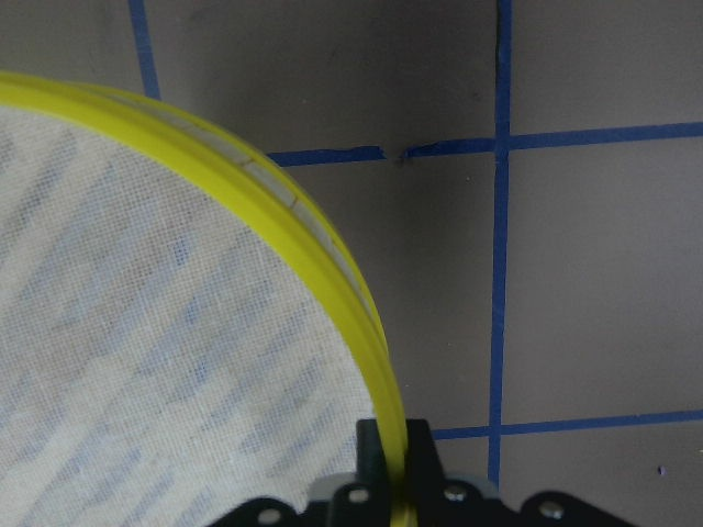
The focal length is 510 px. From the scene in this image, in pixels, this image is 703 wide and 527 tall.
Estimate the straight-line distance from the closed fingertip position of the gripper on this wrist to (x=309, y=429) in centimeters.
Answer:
2.9

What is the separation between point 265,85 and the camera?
34.3 centimetres

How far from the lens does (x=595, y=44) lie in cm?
33.9

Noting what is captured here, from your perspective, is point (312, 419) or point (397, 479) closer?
point (397, 479)

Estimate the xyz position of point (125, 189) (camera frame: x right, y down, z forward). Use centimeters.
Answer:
(-6.8, -2.1, 14.8)

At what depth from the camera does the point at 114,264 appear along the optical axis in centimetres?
15.8

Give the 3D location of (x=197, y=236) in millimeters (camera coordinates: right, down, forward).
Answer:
(-49, -7, 153)

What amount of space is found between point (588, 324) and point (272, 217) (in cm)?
35.7

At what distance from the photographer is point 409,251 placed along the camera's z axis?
1.253 ft

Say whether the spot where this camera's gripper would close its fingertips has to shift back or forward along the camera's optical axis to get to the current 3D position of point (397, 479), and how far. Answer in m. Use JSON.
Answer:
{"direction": "back", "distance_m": 0.025}

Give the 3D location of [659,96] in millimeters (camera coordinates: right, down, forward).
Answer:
(209, -114, 351)

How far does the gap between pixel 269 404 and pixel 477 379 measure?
0.925ft

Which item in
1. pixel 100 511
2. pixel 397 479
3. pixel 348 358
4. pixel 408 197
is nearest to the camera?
pixel 397 479

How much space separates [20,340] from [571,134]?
13.54 inches

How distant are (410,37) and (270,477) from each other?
28.2 centimetres

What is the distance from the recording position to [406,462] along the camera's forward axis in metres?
0.14

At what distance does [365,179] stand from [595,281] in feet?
0.64

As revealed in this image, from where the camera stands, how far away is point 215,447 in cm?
17.5

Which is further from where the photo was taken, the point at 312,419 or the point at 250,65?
the point at 250,65

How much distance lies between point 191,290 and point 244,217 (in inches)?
2.25

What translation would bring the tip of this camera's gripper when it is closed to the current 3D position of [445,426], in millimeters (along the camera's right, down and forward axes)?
(63, 81, 271)

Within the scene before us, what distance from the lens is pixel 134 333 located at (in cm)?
16.6

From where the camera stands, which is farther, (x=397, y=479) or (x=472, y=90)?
(x=472, y=90)

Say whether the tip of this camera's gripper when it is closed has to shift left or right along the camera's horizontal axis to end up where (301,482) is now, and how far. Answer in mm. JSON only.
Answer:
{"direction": "left", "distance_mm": 30}

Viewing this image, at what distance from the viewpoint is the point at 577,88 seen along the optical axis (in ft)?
1.14

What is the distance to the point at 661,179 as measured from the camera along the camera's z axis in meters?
0.37

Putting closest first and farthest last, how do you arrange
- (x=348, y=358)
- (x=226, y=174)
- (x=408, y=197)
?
(x=226, y=174), (x=348, y=358), (x=408, y=197)
